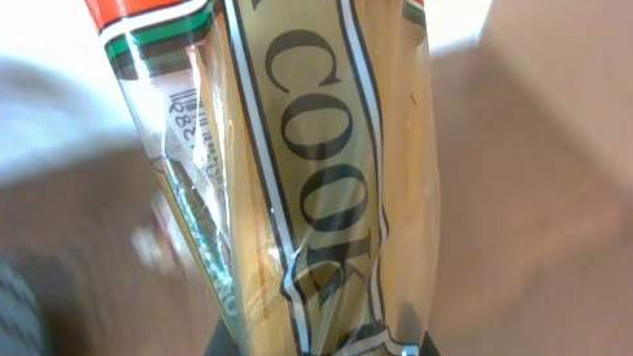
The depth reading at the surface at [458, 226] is 42.9 cm.
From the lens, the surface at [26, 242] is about 45.3 cm away.
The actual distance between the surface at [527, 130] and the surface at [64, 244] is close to 53.5 cm.
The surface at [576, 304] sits 37.6 cm from the camera.
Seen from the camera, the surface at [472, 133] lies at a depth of 49.8 cm.
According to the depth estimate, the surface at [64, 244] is 44.8 cm from the camera.
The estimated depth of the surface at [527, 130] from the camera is 49.5 cm.
